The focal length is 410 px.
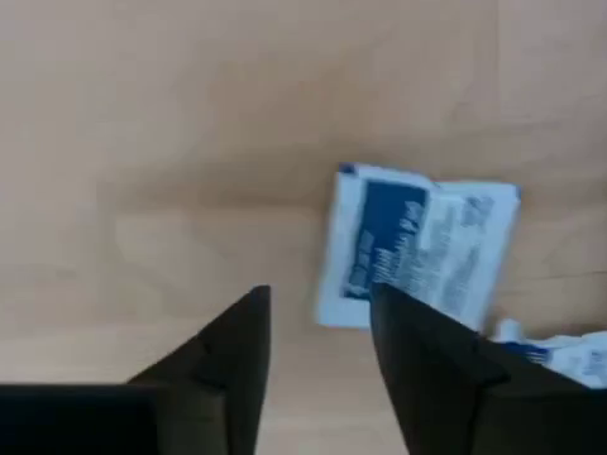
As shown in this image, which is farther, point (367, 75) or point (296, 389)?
point (296, 389)

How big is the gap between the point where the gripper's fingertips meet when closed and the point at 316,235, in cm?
1.8

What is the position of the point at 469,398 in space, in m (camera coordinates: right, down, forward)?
(0.024, 0.025, 0.062)

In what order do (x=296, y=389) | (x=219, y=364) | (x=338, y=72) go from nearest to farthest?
(x=219, y=364)
(x=338, y=72)
(x=296, y=389)

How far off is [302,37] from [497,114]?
0.173 ft

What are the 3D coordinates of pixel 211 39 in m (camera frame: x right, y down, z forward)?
(-0.023, -0.047, 0.101)

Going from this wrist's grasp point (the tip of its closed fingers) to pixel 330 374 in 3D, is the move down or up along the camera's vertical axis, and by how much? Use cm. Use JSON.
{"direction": "down", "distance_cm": 2.7}

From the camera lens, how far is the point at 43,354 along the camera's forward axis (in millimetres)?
127

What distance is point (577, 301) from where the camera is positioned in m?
0.122

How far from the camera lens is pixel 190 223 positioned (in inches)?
4.51

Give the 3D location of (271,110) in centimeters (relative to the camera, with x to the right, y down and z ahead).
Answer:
(-0.8, -3.0, 10.6)

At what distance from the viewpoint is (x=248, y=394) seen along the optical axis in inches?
2.85

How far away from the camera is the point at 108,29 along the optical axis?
0.327ft

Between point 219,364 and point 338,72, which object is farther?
point 338,72

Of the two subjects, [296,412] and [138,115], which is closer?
[138,115]

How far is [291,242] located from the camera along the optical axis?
116mm

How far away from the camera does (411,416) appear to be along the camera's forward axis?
82 millimetres

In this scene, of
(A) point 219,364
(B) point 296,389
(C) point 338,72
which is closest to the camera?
(A) point 219,364

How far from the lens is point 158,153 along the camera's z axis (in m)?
0.109

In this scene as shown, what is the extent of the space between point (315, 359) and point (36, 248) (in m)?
0.090

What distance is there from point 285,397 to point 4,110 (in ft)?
0.383

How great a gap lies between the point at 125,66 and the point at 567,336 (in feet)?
0.473

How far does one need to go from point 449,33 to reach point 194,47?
0.205 ft

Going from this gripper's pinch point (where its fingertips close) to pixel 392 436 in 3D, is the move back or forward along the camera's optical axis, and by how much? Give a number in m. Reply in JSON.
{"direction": "forward", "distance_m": 0.026}

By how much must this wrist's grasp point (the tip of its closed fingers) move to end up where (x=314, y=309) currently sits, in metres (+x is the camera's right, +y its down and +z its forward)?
(-0.001, 0.005, 0.013)

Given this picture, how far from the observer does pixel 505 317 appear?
12.3cm

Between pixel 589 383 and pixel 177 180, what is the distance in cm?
13.5
